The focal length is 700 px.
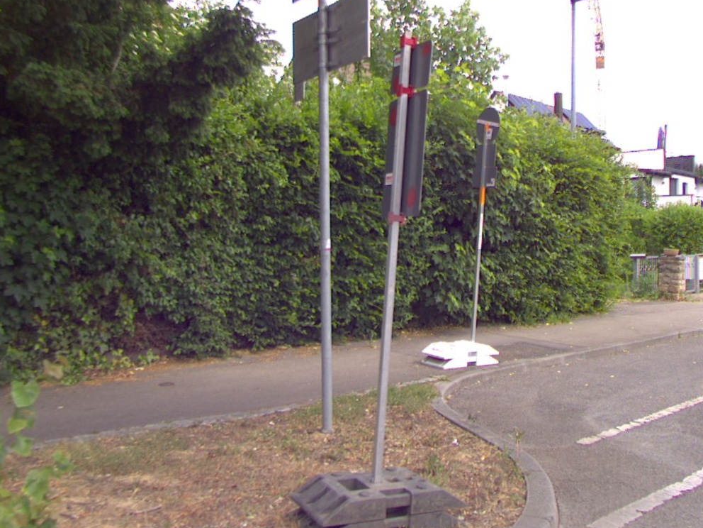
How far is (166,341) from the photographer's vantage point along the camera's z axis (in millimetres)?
8226

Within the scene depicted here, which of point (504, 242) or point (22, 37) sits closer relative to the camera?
point (22, 37)

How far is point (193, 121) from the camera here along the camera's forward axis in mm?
6676

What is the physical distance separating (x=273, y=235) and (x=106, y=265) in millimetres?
2041

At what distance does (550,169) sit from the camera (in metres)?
11.5

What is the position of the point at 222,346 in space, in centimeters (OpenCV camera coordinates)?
(-153, 94, 846)

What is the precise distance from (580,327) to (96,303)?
7404 millimetres

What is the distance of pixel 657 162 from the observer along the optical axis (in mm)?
40573

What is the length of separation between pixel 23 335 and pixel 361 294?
4.26 metres

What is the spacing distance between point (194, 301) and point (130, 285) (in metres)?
0.79

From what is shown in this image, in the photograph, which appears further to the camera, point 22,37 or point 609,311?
point 609,311

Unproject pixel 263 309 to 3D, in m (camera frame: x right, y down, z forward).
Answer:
(-1.09, 0.54, 8.79)

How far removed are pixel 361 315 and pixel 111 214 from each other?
3.71m

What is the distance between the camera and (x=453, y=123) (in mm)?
10132

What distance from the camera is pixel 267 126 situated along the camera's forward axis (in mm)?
8461

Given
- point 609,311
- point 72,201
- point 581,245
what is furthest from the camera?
point 609,311

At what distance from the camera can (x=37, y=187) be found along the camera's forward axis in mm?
6682

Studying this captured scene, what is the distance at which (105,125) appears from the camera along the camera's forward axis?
243 inches

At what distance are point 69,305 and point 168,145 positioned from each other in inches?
74.6

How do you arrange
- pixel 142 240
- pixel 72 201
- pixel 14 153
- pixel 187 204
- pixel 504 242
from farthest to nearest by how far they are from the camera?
1. pixel 504 242
2. pixel 187 204
3. pixel 142 240
4. pixel 72 201
5. pixel 14 153

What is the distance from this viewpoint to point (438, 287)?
410 inches

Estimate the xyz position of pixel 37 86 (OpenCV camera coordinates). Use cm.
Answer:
(-255, -138, 571)

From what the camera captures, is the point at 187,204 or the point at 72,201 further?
the point at 187,204
